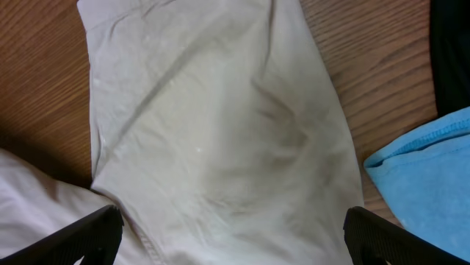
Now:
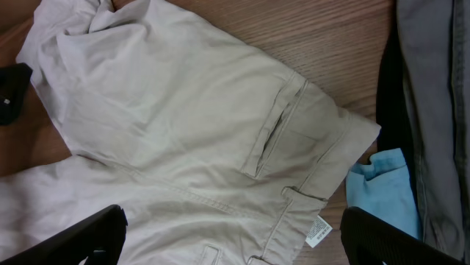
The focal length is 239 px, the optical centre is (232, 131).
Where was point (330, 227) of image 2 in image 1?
hidden
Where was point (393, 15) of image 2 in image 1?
out of view
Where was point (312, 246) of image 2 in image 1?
hidden
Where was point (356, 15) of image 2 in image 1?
out of view
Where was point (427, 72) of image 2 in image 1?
out of view
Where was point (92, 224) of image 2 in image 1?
on the gripper
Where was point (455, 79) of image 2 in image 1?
out of view
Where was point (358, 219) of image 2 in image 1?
on the gripper
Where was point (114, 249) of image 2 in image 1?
on the gripper
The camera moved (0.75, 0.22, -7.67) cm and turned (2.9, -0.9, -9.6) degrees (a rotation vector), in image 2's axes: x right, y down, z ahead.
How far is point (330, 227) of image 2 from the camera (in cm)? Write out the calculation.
Match in image 1: hidden, so can't triangulate
Estimated depth ≈ 29.1 cm
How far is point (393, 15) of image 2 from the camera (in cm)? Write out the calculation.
Match in image 1: out of view, so can't triangulate
Estimated depth ≈ 25.2 cm
